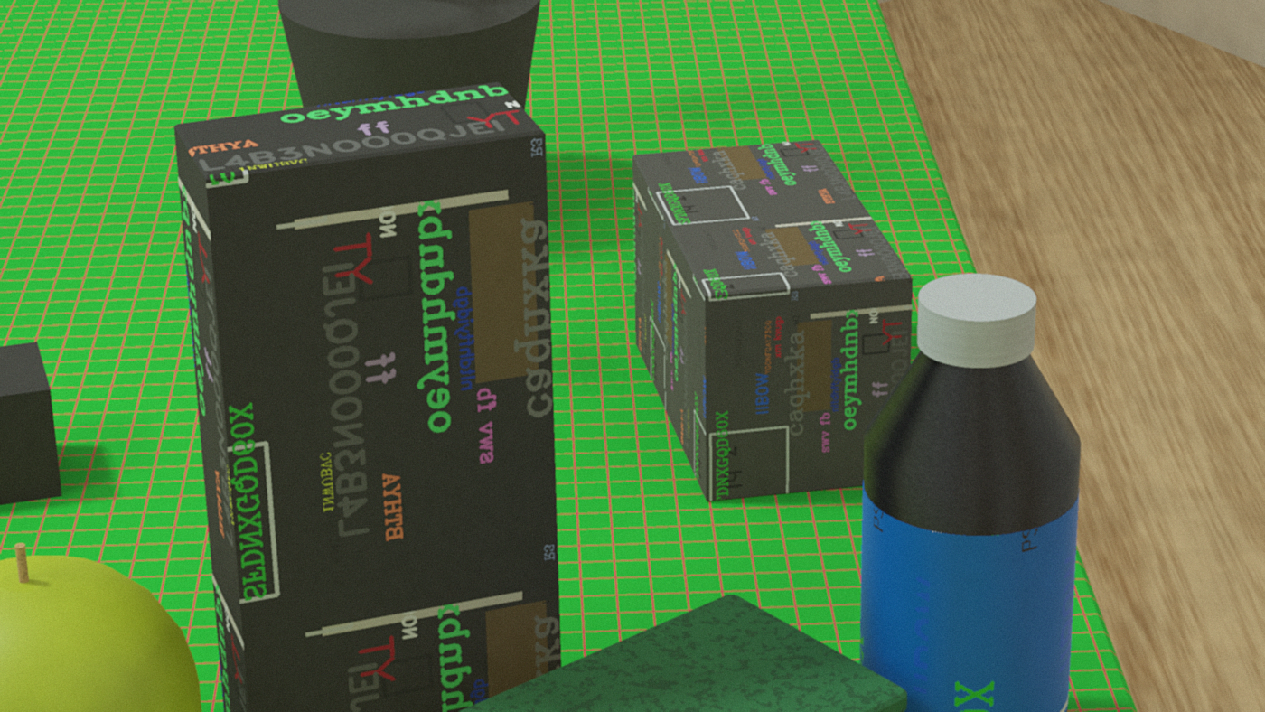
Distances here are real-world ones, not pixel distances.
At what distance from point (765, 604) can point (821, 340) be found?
0.300 feet

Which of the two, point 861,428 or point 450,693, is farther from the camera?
point 861,428

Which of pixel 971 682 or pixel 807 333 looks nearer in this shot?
pixel 971 682

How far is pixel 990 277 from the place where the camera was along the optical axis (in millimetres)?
784

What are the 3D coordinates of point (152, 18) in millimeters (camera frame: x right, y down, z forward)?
(-224, -157, 1406)

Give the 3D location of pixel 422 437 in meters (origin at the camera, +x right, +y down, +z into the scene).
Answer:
(-0.055, 0.021, 0.784)

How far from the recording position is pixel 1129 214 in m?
3.595

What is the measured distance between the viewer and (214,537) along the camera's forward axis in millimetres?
811

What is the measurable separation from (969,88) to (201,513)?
312.4 cm

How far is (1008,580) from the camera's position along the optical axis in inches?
30.60

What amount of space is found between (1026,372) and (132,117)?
61.2 cm

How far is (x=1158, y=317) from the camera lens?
3.326m

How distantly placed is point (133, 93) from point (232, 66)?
0.169 feet

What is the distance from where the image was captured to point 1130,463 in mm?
3008

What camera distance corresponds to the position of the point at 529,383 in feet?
2.587

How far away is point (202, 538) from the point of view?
94.4 cm

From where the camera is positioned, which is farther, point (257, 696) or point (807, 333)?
point (807, 333)
